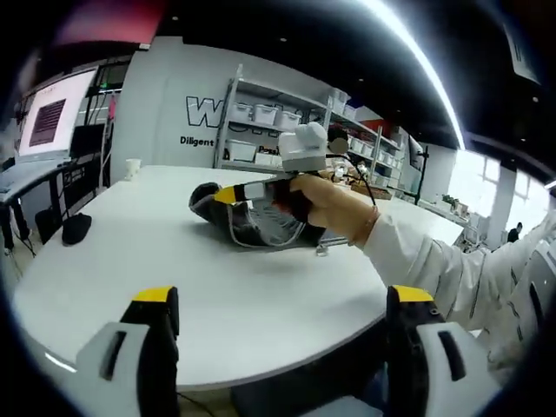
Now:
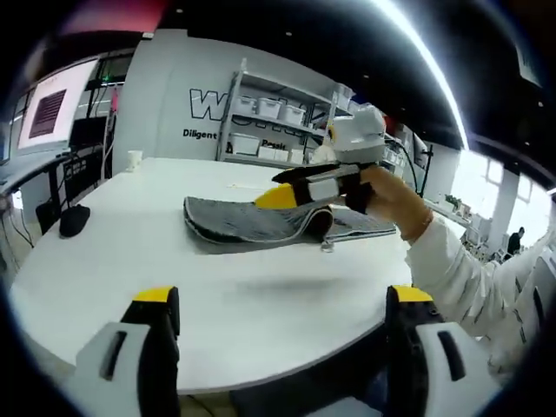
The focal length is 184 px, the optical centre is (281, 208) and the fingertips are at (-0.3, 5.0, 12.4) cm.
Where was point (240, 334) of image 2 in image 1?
[238, 332]
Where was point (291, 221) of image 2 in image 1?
[286, 226]
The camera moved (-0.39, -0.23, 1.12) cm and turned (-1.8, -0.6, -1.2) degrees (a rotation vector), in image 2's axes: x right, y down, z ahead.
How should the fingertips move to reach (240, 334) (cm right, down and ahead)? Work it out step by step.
Match in image 1: (238, 332)
Lens distortion: too large to triangulate
Depth by eye ≈ 14.3 cm
Right of the camera ≈ -4.0 cm
Down from the camera ≈ 12.1 cm
From the fingertips = (right, down, depth) - fingertips = (-4.0, 12.1, 14.3) - (-0.3, 5.0, 12.4) = (-3.7, 7.1, 1.9) cm
Between the fingers? no
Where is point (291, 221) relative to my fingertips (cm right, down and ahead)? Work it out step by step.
Match in image 1: (286, 226)
Lens distortion: small
Without the rotation = (286, 226) rotated by (1.8, 0.6, 1.2) degrees = (288, 220)
Parallax in x = 288 - 291 = -3 px, too small to triangulate
Depth by eye ≈ 38.7 cm
Right of the camera = (x - centre x) · depth / focal length = (291 - 281) · 38.7 / 184 = 2.1 cm
Down from the camera = (y - centre y) · depth / focal length = (221 - 208) · 38.7 / 184 = 2.7 cm
From the fingertips = (right, down, depth) - fingertips = (2.1, 2.7, 38.7) - (-0.3, 5.0, 12.4) = (2.4, -2.3, 26.3) cm
Between the fingers? no
